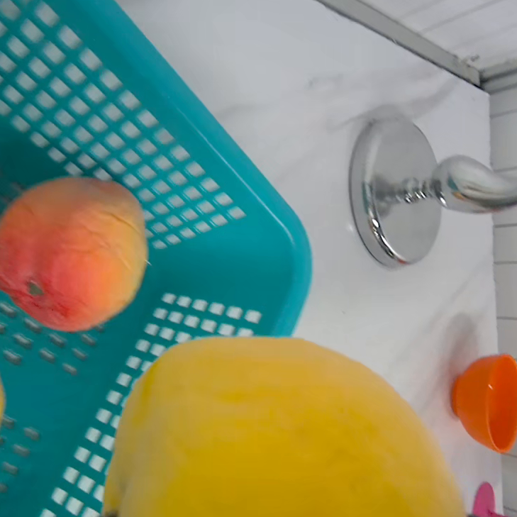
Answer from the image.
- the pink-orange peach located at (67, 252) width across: 7.2 centimetres
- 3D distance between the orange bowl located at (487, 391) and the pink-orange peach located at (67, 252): 49.3 centimetres
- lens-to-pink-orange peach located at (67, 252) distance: 20.8 centimetres
